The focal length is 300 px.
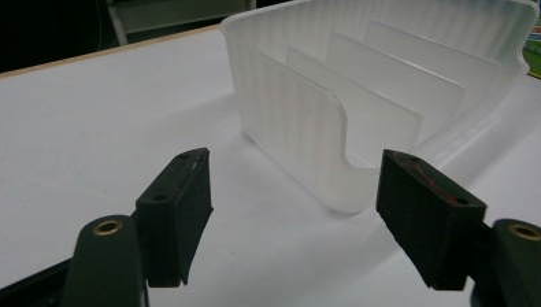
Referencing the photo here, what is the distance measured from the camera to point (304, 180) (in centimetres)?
20.4

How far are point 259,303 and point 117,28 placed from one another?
160.9 centimetres

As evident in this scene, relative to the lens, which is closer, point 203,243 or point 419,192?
point 419,192

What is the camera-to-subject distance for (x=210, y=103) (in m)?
0.29

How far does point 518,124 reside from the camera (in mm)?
278

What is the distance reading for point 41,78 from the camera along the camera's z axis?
12.61 inches

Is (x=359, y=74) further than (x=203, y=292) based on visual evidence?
Yes

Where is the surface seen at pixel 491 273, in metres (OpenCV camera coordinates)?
(0.047, 0.026, 0.063)

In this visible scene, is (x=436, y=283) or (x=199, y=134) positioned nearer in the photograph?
(x=436, y=283)

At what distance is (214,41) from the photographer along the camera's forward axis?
1.325 feet

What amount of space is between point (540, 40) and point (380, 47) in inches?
7.93

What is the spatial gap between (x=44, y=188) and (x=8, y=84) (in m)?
0.18

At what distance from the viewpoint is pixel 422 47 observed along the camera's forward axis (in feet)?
0.85

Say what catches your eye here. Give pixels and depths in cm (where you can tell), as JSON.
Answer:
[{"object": "pouch", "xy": [540, 30]}, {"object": "tray", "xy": [297, 118], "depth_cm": 17.3}]

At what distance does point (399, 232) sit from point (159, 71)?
32.0 cm

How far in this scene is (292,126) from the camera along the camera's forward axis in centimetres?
18.2

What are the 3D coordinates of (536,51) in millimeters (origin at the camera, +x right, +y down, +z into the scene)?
(302, -116, 341)

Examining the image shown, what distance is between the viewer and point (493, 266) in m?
0.06
